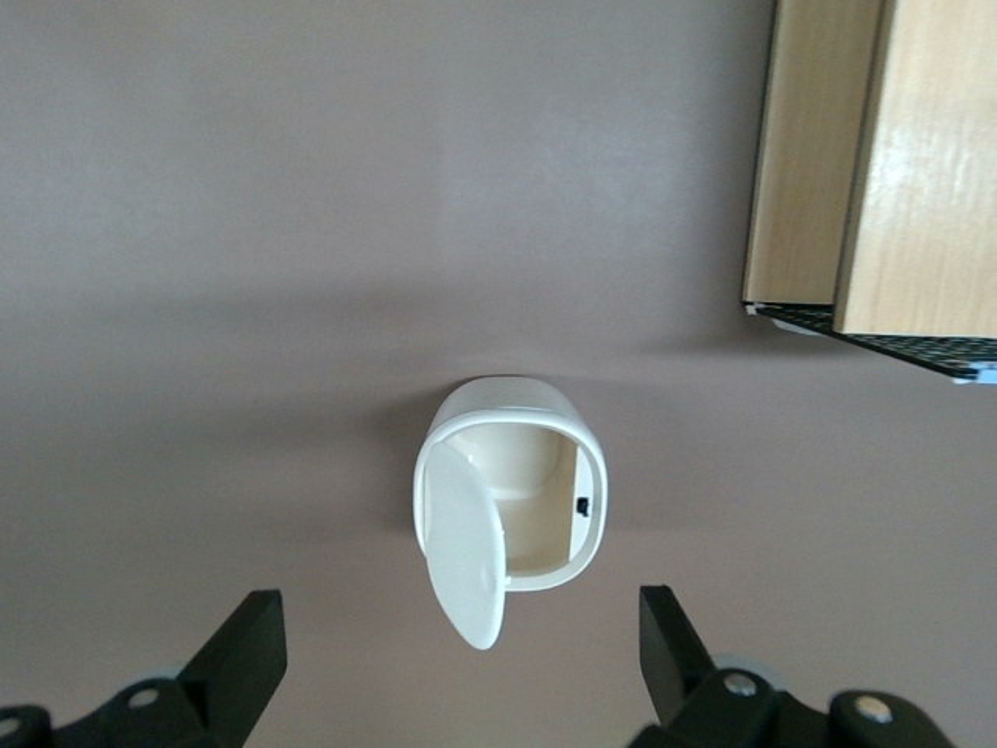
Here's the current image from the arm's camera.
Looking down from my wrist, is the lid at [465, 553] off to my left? Yes
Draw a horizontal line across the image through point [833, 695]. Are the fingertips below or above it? Above
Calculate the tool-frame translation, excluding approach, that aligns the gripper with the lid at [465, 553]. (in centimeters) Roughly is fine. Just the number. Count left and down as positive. (2, 9)
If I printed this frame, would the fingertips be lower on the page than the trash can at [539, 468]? Yes
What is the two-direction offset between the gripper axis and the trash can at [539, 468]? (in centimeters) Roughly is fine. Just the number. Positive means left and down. (-4, 8)
